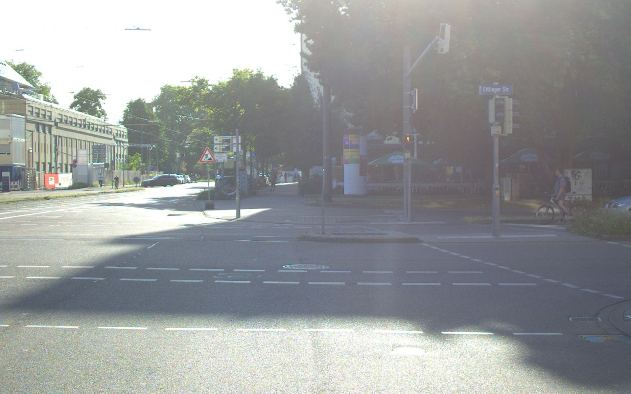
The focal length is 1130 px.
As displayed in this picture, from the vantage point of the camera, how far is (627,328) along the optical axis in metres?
11.9

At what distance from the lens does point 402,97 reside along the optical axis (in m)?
46.3

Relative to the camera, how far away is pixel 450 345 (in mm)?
10794

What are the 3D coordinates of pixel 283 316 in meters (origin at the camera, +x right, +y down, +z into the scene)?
(-0.34, 1.38, 12.71)

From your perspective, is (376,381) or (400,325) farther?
(400,325)

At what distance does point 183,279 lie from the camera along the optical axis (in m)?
16.8

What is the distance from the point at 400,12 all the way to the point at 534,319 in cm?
3511

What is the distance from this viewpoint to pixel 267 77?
250ft

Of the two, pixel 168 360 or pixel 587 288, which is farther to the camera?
pixel 587 288

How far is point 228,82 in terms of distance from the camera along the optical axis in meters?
78.4

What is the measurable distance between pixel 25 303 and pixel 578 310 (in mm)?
6646

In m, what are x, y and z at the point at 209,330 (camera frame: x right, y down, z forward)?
(-1.05, 1.39, 11.44)

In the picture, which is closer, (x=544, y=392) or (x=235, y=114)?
(x=544, y=392)

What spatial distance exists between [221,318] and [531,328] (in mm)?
3390

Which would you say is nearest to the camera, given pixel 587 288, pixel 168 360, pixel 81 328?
pixel 168 360

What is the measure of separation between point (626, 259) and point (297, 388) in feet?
42.9

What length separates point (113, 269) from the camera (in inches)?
714

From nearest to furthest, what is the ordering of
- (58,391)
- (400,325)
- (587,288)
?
(58,391) → (400,325) → (587,288)

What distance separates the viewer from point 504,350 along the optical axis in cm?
1044

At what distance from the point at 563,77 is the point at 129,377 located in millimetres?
36363

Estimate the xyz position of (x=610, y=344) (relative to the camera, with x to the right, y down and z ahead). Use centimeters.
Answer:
(292, 147, 1105)

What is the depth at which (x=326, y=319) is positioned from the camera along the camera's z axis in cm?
1248

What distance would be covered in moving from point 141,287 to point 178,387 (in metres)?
7.37
